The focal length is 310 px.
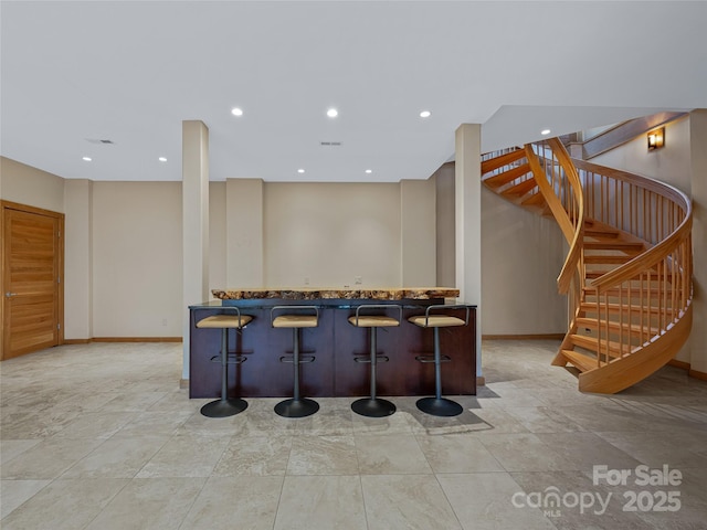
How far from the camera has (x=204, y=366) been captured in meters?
3.20

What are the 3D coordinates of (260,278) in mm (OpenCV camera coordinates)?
(-1617, 239, 5402)

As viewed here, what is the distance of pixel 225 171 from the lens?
17.0 feet

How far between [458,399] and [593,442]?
1.12 m

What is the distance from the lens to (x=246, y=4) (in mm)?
1969

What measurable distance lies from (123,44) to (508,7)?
2.70 meters

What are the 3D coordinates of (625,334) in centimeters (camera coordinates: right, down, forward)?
(335, 85, 384)

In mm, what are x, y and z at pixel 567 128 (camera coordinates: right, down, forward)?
(2602, -1660, 3797)

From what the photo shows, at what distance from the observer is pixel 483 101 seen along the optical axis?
3.06 meters

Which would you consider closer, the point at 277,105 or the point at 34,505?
the point at 34,505

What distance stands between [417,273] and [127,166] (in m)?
5.11

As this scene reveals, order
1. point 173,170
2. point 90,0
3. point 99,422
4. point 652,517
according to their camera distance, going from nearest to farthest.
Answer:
point 652,517 < point 90,0 < point 99,422 < point 173,170

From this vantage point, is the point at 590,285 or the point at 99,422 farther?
the point at 590,285

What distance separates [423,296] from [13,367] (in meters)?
5.53

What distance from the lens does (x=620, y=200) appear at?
4.96m

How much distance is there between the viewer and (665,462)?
209 cm

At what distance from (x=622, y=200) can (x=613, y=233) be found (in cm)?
53

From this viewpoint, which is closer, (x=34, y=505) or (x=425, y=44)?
(x=34, y=505)

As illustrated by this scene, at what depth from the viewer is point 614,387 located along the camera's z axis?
324cm

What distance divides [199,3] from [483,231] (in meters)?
5.30

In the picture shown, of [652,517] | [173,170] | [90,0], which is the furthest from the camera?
[173,170]

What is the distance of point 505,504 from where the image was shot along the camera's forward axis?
1718 millimetres

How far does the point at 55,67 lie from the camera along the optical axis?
8.39 feet
